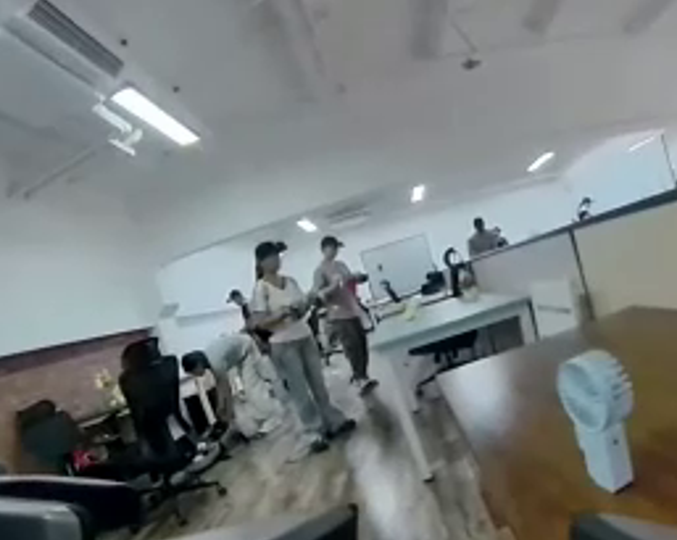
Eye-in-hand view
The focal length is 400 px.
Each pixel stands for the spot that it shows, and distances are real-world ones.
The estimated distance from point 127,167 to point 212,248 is 1.44m.
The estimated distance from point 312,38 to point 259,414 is 3.63m.
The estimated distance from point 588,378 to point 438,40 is 4.50m.
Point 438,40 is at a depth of 3.90m.
